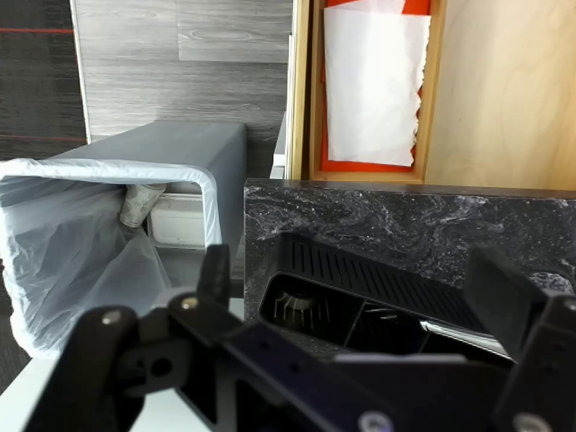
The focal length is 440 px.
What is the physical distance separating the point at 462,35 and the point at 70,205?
75.3 centimetres

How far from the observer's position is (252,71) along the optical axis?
4.312ft

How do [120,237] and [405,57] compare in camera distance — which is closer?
[405,57]

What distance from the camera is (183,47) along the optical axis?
1.29m

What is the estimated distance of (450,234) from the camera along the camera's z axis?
523mm

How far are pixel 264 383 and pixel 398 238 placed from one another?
1.521 ft

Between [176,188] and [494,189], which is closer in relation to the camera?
[494,189]

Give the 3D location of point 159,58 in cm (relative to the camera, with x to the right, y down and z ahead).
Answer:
(-38.4, -47.1, 129.9)

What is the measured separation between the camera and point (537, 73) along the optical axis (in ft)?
2.00

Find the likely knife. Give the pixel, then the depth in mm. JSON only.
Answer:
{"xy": [464, 338], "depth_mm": 404}

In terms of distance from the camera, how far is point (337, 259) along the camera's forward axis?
1.630ft

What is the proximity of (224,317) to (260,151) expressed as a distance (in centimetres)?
131.0

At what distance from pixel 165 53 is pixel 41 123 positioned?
1.520 feet

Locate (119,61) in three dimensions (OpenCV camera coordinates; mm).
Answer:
(-508, -464, 1300)

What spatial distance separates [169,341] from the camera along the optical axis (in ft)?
0.36

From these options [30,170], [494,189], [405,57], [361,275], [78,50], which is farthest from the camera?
[78,50]

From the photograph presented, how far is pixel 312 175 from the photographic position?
597 millimetres

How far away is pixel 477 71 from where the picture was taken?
1.997ft
